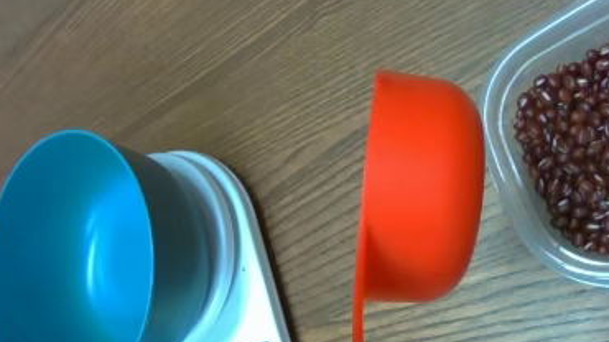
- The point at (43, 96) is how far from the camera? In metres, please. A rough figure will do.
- About 0.57m from the camera.
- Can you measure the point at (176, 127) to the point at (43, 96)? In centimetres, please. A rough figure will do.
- That's roughly 19cm.
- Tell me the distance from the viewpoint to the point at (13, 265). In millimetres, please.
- 393mm or so.
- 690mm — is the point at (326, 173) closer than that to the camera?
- Yes
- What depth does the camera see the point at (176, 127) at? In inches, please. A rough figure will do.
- Maybe 18in.
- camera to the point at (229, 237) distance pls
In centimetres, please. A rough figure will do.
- 36cm, roughly.
